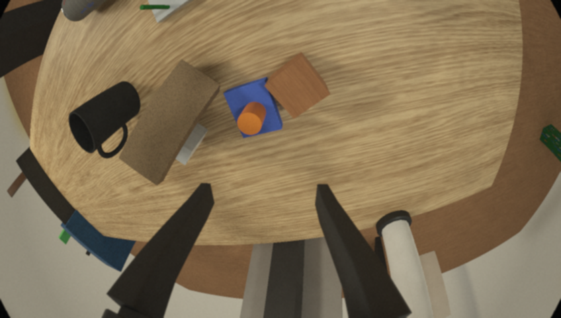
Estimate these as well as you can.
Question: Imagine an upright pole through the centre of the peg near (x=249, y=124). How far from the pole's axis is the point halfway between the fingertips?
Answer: 1.5 in

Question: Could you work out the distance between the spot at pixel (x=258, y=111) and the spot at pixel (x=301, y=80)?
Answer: 2.5 in

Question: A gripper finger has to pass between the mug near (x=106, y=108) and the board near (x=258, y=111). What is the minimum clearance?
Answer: 6.6 in

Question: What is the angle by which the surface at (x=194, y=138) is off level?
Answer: 90°

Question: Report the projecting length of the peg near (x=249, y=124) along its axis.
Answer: 1.3 in

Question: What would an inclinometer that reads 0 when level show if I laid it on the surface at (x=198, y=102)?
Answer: 41°

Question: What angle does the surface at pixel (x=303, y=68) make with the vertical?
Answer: 90°

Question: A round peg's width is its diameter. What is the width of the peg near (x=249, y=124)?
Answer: 1.1 in

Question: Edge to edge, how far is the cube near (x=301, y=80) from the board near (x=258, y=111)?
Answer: 0.2 in

